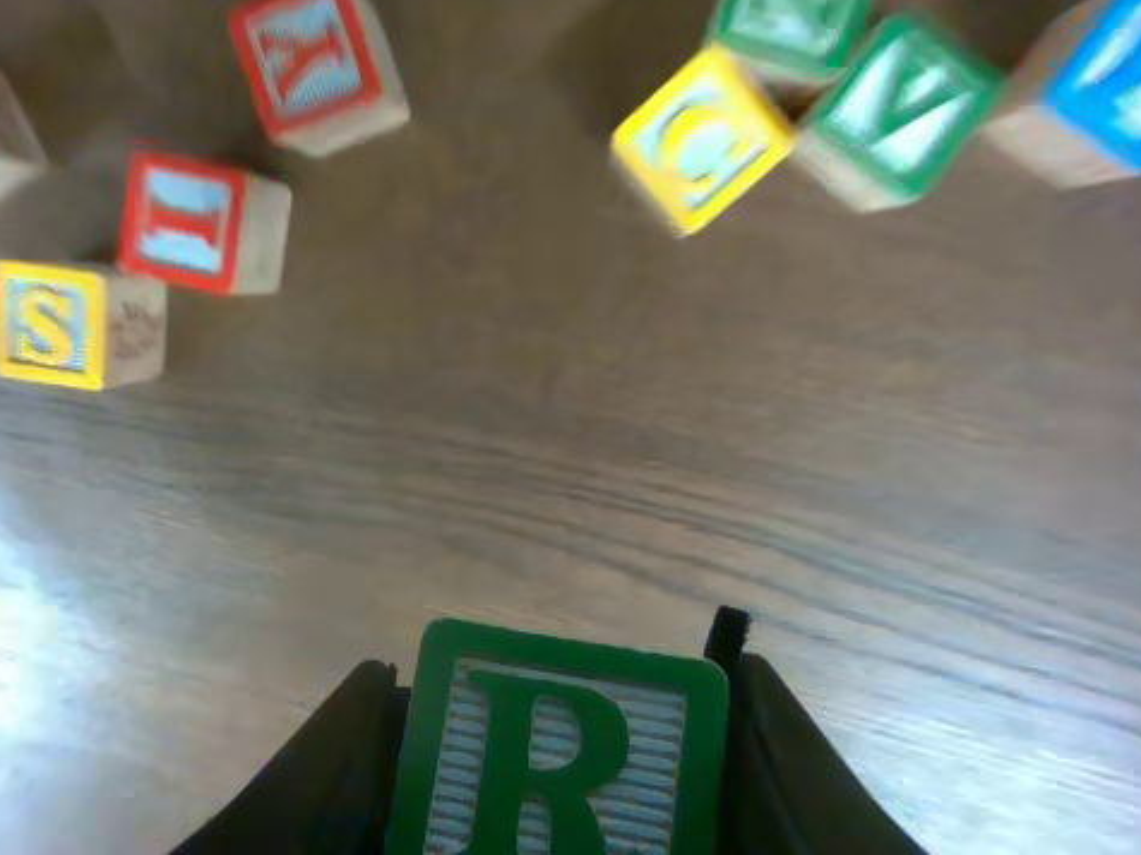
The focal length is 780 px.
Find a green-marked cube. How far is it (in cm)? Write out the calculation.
Position in the image: (563, 745)
Edges: (407, 736), (718, 765)
Apparent span = √((718 - 407)² + (765 - 736)²) = 312 px
Actual span ≈ 3.0 cm
Distance from the camera = focal length × actual span / apparent span = 780 × 3.0 / 312 = 7.5 cm
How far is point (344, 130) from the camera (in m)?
0.201
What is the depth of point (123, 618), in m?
0.251
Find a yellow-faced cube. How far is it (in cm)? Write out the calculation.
Position in the image: (707, 135)
Edges: (644, 189), (761, 89)
Apparent span = √((761 - 644)² + (189 - 89)²) = 154 px
Actual span ≈ 3.4 cm
Distance from the camera = focal length × actual span / apparent span = 780 × 3.4 / 154 = 17.2 cm
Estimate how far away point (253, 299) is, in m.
0.227
